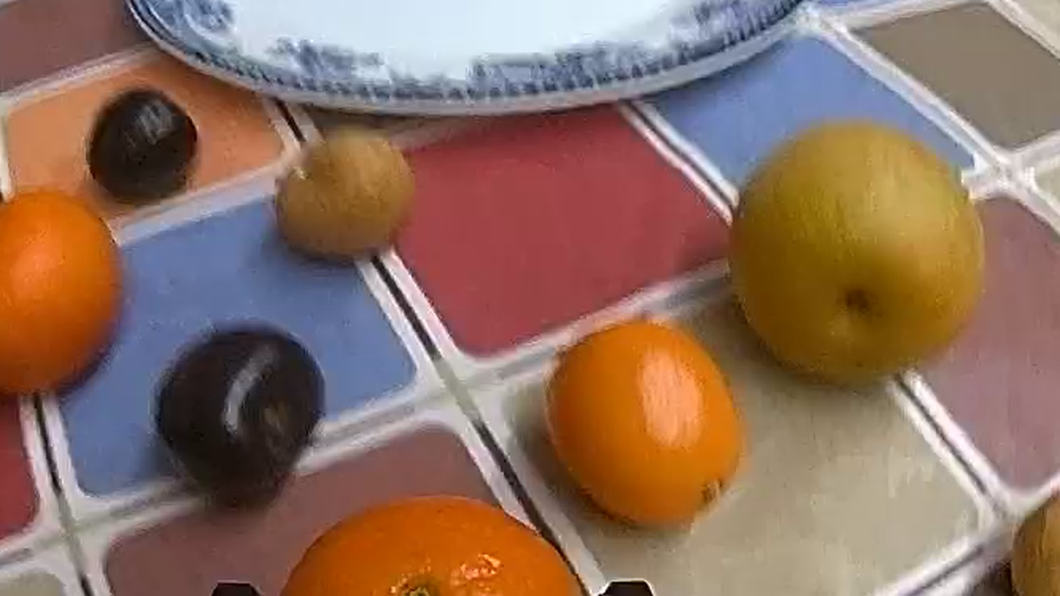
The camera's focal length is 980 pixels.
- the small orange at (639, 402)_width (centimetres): 2.9
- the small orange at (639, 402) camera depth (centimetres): 14.6
